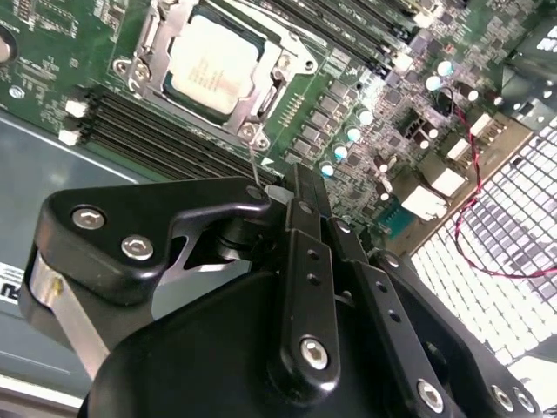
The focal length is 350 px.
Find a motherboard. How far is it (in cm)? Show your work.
Position in the image: (346, 89)
Opposite edges: (23, 119), (508, 119)
Apparent size = 508 - 23 = 485 px
Actual size ≈ 29.8 cm
Distance = focal length × actual size / apparent size = 350 × 29.8 / 485 = 21.5 cm
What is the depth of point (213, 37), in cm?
18.3
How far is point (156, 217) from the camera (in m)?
0.082
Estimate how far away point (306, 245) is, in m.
0.094
